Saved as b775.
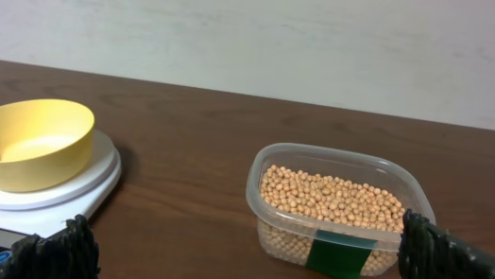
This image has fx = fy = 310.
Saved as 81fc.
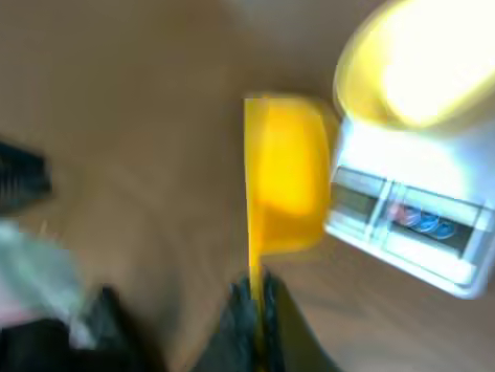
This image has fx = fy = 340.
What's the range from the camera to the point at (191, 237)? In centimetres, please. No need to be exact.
48 cm.

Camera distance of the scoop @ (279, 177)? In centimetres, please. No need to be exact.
10 cm.

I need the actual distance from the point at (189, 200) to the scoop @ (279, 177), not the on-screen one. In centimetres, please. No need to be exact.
44 cm.

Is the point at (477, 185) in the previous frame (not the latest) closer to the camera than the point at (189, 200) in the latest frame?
Yep.

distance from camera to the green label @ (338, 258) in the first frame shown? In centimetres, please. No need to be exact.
26 cm.

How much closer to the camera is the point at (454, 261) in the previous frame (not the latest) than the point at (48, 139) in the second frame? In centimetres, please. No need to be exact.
75 cm.

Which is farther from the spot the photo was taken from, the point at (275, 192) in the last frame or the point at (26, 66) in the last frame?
The point at (26, 66) in the last frame.

